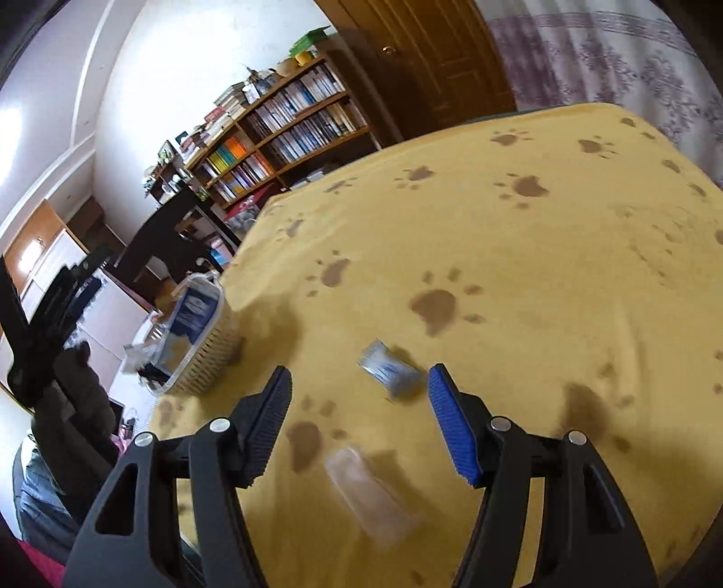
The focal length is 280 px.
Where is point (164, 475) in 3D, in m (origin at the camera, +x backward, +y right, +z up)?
(-0.054, -0.058, -0.052)

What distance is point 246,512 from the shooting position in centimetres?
18.4

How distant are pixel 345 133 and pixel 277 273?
1459 mm

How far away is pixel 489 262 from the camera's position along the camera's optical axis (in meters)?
0.223

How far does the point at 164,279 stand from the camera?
426.4 cm

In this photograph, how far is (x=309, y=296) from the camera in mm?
323

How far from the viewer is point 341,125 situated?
1447 millimetres

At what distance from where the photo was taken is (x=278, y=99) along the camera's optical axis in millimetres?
1366

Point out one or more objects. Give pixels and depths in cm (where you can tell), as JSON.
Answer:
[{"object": "small blue-grey packet", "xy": [389, 369], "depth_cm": 19.4}, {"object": "blue box", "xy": [194, 312], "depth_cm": 28.7}, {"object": "yellow paw-print cloth", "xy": [520, 253], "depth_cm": 20.9}, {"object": "white plastic basket", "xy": [213, 358], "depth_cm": 28.7}, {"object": "clear wrapper", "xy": [366, 493]}]

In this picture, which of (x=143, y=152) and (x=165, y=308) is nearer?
(x=165, y=308)

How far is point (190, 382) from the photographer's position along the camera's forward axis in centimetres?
26.9

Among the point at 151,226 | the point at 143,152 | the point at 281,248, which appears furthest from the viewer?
the point at 143,152

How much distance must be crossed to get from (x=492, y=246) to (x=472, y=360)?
0.112 meters

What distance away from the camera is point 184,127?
70.26 inches

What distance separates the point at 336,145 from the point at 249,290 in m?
1.473

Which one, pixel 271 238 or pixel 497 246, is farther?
pixel 271 238

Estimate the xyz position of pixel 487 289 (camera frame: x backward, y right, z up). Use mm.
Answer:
(-209, 104, 7)

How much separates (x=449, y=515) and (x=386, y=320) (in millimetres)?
168
